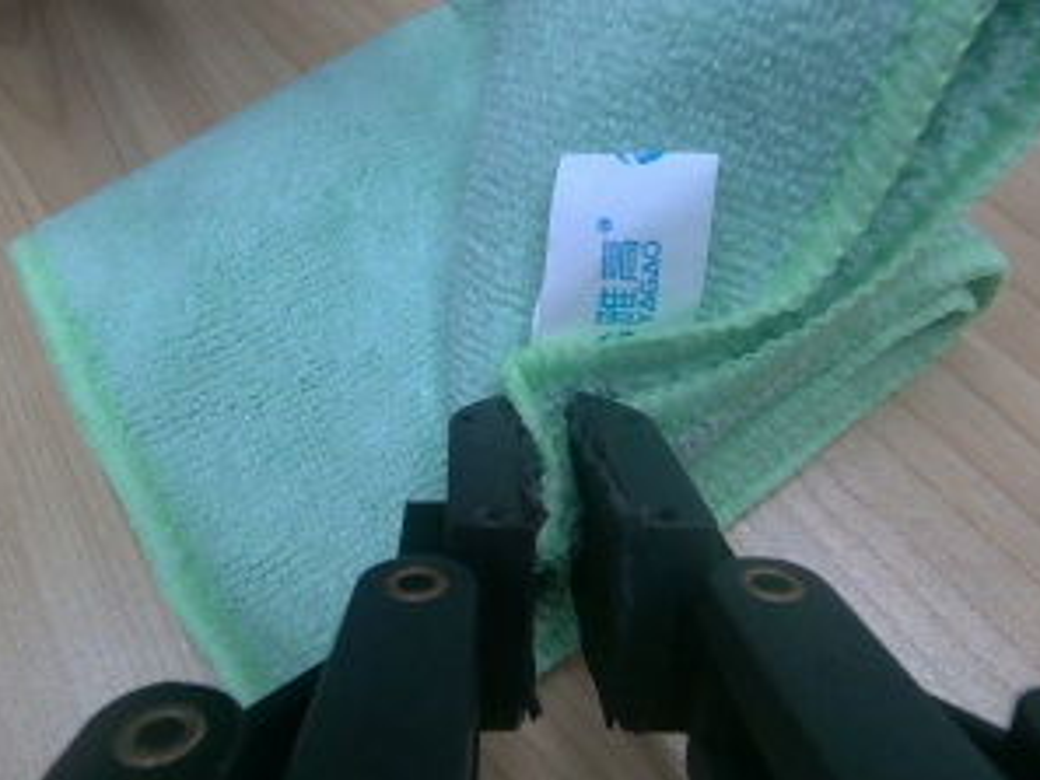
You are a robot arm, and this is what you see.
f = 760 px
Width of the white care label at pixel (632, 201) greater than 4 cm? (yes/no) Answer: no
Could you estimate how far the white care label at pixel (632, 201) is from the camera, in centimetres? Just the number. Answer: 9.3
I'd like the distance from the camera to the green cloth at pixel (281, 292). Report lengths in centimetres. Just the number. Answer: 13.7
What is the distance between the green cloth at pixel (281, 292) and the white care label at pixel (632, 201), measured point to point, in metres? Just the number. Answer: 0.070
